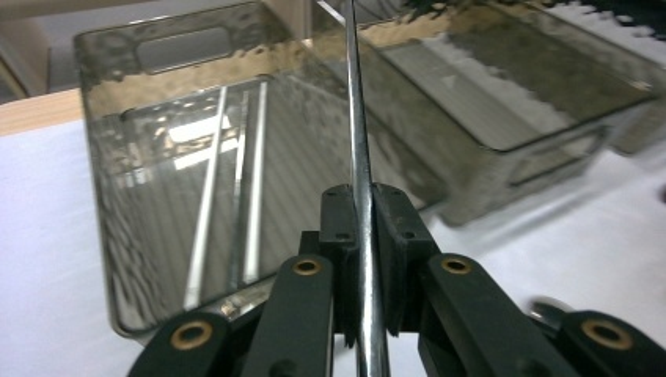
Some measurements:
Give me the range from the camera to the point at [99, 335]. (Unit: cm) 18.7cm
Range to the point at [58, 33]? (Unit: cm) 159.8cm
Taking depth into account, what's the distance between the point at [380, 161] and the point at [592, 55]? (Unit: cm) 23.4cm
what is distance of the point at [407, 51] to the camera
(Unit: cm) 41.1cm
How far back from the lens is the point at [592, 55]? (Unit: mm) 294mm
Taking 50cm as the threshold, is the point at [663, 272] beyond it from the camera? no
